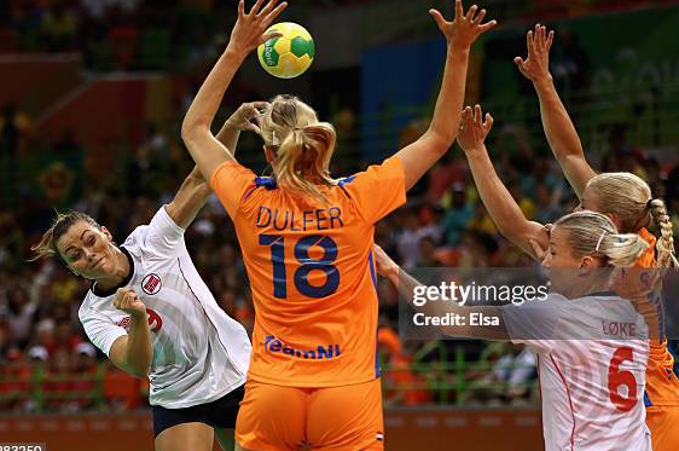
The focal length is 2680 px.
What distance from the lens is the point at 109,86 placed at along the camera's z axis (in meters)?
47.8

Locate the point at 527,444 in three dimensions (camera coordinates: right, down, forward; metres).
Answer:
(1.58, 1.84, 22.52)

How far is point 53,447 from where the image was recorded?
2514 cm

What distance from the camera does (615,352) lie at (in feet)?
30.2

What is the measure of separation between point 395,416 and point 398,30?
751 inches

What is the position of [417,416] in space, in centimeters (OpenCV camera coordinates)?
(69, 168, 2357)

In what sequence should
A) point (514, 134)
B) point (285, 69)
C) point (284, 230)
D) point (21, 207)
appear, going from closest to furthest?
point (284, 230) → point (285, 69) → point (514, 134) → point (21, 207)

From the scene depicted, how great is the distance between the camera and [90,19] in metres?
49.2

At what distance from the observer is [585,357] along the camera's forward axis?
917cm

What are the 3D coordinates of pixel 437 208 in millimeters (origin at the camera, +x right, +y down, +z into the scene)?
(1106, -190, 30097)

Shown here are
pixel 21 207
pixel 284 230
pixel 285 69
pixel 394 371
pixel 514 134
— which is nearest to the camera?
pixel 284 230

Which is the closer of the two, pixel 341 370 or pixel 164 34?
pixel 341 370

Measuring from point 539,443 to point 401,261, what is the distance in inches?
273

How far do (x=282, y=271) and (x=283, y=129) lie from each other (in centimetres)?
52

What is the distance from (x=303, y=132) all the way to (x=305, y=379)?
0.86m

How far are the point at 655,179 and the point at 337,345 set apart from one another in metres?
12.5

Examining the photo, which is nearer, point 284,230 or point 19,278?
point 284,230

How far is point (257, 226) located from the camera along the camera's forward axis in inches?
373

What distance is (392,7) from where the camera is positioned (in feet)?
140

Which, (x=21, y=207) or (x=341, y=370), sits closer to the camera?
(x=341, y=370)

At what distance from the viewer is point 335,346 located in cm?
939

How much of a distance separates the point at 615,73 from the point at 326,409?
82.6ft

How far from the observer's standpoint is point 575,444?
9159 mm
